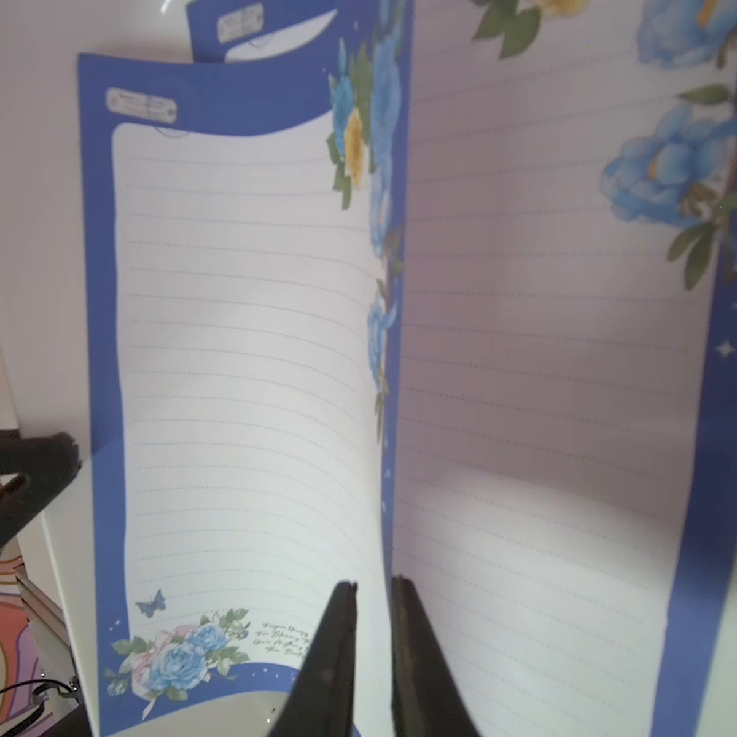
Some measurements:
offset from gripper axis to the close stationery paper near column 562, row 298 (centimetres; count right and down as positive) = (4.5, -5.7)
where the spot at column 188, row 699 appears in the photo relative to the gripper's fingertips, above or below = below
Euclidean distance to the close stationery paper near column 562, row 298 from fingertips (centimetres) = 8.1
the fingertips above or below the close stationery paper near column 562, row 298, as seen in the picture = below
